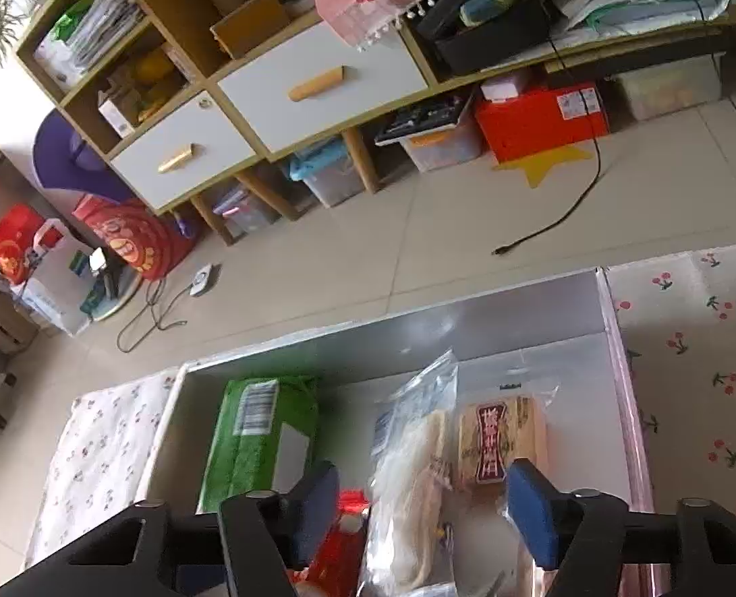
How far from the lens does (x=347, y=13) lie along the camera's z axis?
750 mm

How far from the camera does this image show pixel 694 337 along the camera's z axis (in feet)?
0.657

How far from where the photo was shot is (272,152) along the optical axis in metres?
1.024

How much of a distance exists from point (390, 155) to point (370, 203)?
119mm

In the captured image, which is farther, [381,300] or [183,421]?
[381,300]

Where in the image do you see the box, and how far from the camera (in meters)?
(490, 317), 0.233 meters

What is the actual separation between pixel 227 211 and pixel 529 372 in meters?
1.117

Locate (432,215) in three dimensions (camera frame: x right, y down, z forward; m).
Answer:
(0.118, -0.157, 0.936)

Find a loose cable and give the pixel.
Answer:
(567, 214)

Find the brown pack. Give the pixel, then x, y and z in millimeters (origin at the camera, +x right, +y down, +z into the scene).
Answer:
(500, 437), at (55, 57, 198)

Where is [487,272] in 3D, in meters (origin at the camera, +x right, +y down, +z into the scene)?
(0.184, -0.042, 0.767)

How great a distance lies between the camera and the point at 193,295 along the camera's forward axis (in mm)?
1243

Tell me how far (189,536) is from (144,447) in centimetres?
33.1

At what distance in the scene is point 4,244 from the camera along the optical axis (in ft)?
4.580

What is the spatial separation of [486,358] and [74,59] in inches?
43.95

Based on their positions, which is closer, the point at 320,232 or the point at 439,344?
the point at 439,344

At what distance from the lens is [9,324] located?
199.5cm

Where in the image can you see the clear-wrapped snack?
[415,479]

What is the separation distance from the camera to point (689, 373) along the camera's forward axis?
0.192m

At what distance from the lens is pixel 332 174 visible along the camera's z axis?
109.2cm

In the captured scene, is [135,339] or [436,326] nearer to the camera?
[436,326]
